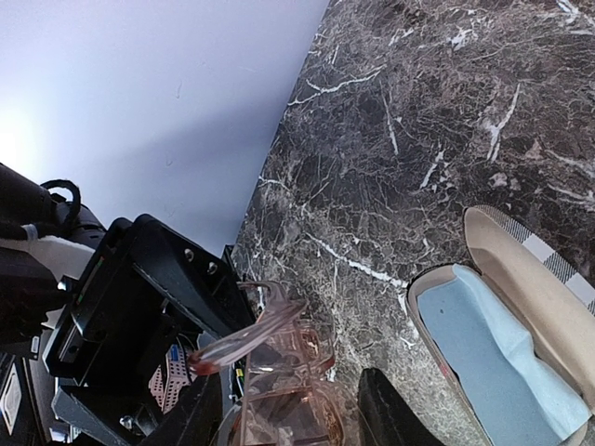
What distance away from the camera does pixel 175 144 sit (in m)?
0.616

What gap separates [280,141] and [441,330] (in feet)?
1.601

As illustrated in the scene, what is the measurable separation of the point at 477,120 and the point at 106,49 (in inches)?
25.08

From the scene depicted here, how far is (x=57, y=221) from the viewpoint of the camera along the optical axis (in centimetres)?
18.0

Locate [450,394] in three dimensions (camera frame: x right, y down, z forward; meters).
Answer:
(0.120, 0.127, 0.193)

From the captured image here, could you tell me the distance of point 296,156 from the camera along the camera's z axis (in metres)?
0.521

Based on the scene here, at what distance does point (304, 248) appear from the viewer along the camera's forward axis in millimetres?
431

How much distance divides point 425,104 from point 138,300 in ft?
0.982

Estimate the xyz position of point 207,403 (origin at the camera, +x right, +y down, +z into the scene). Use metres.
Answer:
(-0.021, 0.048, 0.073)

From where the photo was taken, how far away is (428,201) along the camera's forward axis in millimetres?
262

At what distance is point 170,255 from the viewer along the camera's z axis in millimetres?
131

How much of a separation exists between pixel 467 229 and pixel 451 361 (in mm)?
89

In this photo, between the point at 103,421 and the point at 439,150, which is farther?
the point at 439,150

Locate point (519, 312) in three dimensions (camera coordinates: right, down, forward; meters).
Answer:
(0.143, 0.055, 0.157)

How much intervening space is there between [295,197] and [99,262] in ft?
1.223

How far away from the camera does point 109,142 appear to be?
1.864 ft

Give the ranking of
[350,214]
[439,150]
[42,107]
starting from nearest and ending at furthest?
[439,150] → [350,214] → [42,107]

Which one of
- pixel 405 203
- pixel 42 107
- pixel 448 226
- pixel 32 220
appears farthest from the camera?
pixel 42 107

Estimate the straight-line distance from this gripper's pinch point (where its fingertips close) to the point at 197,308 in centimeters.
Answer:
5.1

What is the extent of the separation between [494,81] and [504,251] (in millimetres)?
155

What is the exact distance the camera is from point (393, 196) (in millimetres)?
302

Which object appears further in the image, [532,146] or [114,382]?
[532,146]

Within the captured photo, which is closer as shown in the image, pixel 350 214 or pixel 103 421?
pixel 103 421

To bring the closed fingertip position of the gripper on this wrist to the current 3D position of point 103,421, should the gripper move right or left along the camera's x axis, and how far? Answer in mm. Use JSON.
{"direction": "left", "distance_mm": 91}

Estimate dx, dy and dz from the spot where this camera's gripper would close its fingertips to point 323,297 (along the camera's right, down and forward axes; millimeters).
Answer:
(40, 35, 274)

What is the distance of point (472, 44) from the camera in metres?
0.235

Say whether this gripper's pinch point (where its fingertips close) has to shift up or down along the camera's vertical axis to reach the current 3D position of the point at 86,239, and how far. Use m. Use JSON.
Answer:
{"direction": "up", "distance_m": 0.042}
